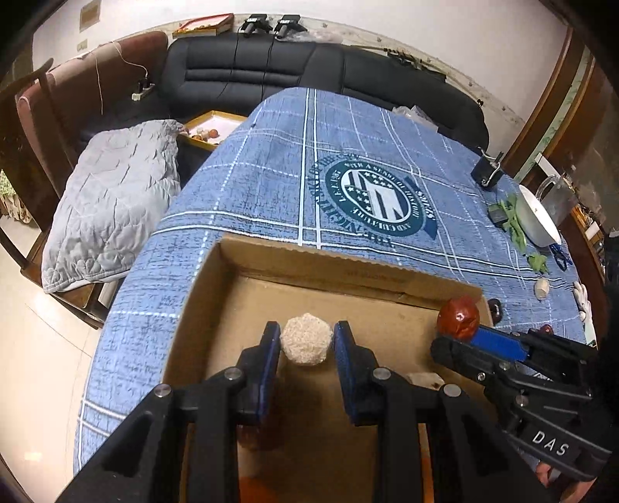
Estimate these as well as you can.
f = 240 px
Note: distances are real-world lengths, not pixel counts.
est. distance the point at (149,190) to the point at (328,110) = 37.8 centimetres.
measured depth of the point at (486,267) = 22.2 centimetres.
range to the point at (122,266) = 40.0 centimetres.
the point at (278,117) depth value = 28.6 centimetres.
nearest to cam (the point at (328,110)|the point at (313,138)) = The point at (313,138).
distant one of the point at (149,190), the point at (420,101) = The point at (420,101).
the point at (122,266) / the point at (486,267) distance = 63.1 centimetres.
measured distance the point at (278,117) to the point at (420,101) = 99.7 centimetres.
